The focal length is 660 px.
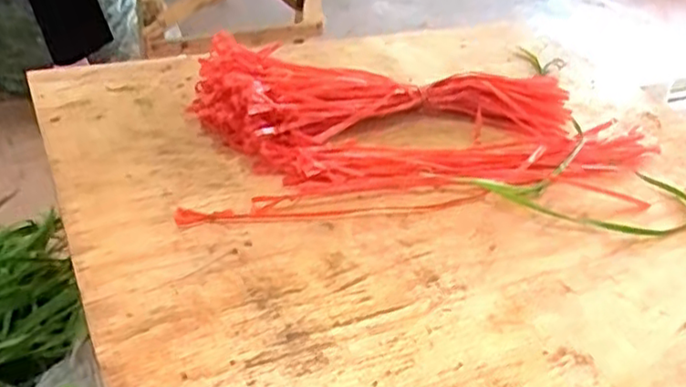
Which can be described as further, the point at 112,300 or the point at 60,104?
the point at 60,104

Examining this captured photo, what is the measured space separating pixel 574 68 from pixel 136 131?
48.4 cm

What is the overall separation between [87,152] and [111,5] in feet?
2.559

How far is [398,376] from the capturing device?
377 mm

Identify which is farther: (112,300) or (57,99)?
(57,99)

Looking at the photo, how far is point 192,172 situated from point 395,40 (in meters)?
0.332

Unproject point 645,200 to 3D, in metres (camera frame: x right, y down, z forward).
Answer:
(0.246, 0.006, 0.540)

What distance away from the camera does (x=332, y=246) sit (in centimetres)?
45.7

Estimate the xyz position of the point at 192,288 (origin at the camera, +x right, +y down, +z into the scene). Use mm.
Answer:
(-94, 60, 416)

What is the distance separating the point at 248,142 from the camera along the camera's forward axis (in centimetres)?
52.4

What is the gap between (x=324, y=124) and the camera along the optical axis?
55.6 cm

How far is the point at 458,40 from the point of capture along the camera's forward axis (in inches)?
30.08

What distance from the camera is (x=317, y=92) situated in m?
0.557

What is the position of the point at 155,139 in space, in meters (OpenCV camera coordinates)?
(-0.150, -0.043, 0.531)

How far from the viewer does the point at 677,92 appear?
0.977 m

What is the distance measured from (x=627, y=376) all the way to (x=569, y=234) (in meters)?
0.133

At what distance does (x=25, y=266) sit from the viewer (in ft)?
1.903

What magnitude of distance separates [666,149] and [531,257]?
23.6 centimetres

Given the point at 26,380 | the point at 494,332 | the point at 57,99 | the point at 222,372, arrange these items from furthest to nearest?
the point at 57,99 > the point at 26,380 > the point at 494,332 > the point at 222,372

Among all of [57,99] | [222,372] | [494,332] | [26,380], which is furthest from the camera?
[57,99]

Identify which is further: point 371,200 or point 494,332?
point 371,200

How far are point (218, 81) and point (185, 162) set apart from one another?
75 millimetres

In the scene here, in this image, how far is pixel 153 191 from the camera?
0.488m
